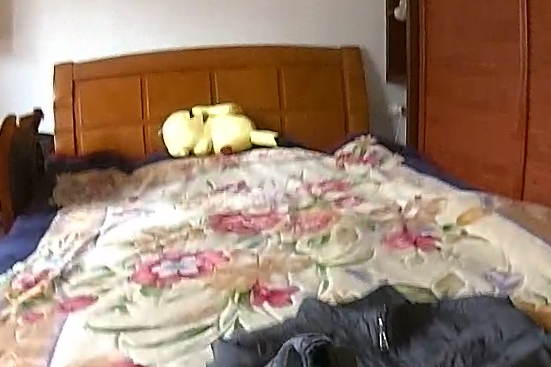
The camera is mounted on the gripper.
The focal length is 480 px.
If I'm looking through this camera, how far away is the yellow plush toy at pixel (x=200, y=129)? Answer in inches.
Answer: From the lens, the yellow plush toy at pixel (x=200, y=129) is about 69.0 inches away.
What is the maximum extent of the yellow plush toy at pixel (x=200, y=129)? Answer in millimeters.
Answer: End to end, the yellow plush toy at pixel (x=200, y=129) spans about 357 millimeters.
